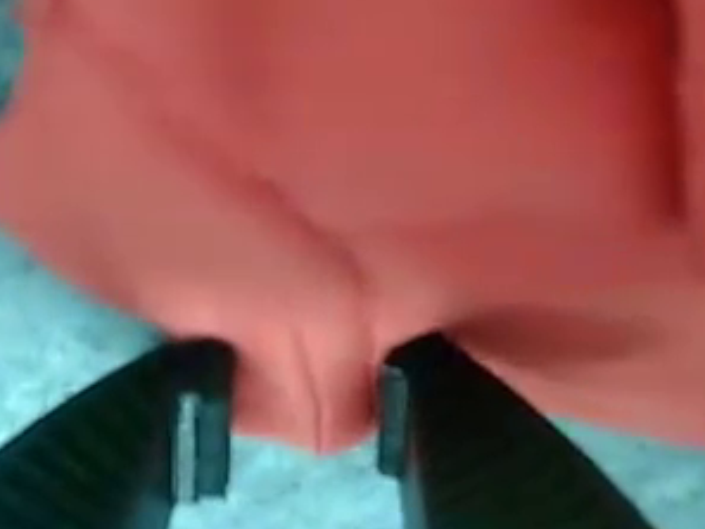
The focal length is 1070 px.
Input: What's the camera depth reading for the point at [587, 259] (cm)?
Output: 11.3 cm.
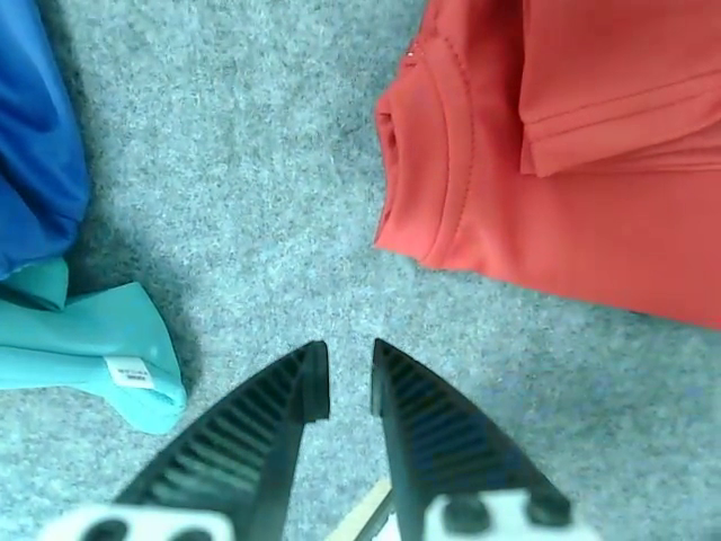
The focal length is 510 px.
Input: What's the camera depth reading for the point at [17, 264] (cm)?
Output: 15.0 cm.
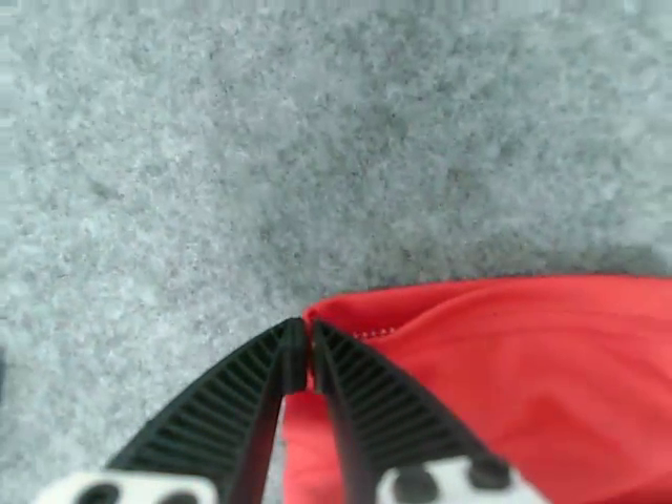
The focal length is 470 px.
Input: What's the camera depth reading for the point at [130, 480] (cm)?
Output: 7.3 cm.
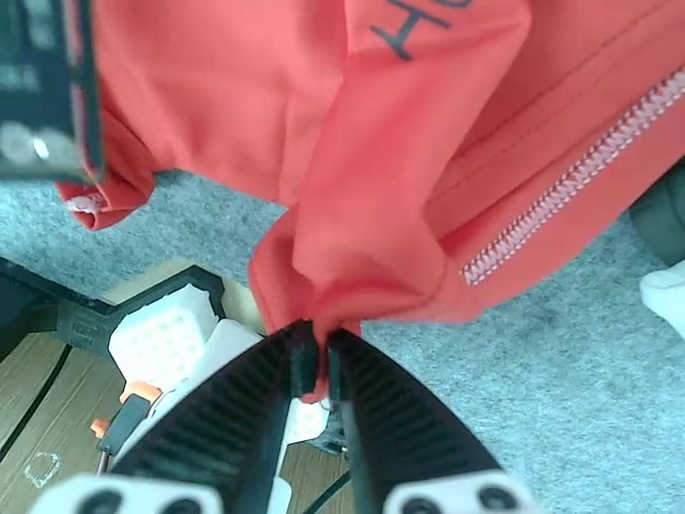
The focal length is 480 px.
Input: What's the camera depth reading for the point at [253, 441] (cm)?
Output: 8.9 cm.
